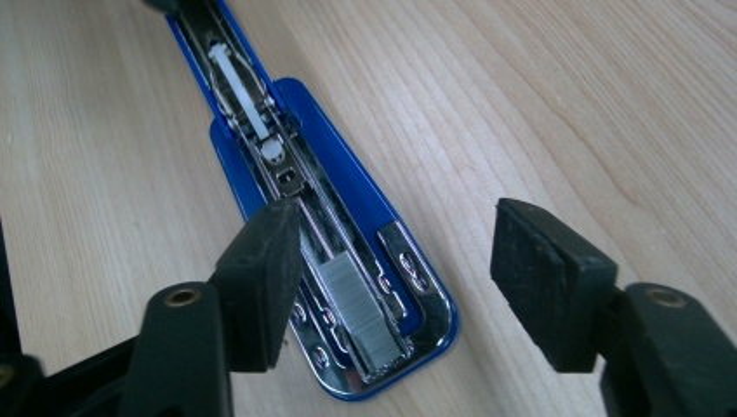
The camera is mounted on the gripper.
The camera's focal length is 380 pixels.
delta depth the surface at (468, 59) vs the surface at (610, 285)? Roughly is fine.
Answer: 103 mm
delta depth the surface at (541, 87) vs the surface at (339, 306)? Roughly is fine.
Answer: 29 mm
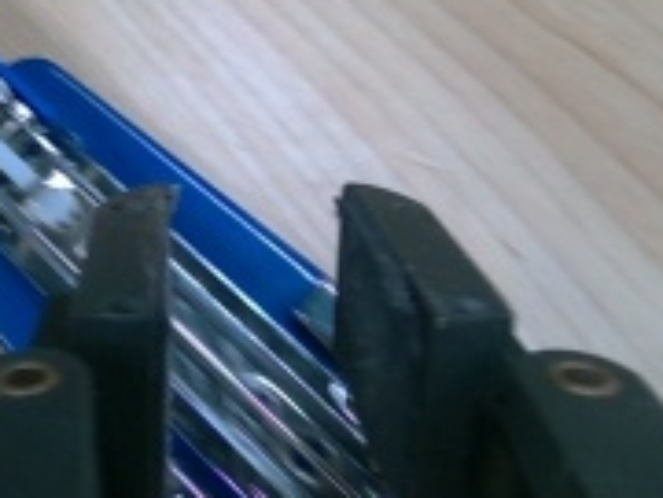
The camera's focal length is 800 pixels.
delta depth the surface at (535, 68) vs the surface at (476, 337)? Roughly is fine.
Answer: 115 mm
